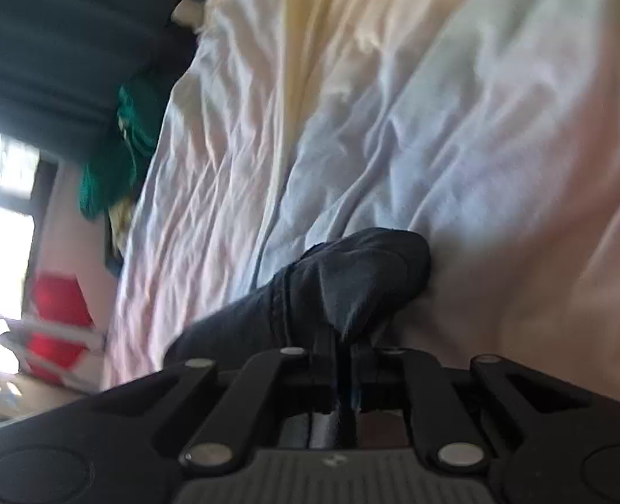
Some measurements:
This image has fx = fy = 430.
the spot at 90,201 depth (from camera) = 1.5 m.
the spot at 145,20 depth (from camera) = 1.5 m.
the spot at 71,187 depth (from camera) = 1.6 m.
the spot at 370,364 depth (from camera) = 0.1 m.
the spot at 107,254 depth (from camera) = 1.5 m.
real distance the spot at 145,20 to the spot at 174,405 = 1.8 m.
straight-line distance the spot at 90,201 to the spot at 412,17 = 1.5 m.
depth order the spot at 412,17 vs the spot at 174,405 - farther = The spot at 412,17.
